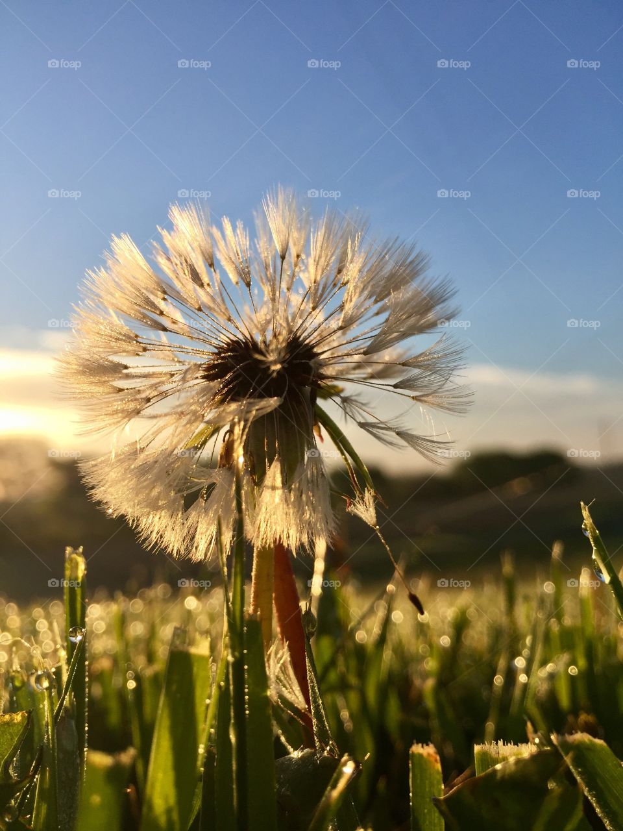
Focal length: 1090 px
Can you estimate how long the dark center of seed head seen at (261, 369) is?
0.013m
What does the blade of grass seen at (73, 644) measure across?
0.002m
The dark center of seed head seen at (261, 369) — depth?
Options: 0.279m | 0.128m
0.128m
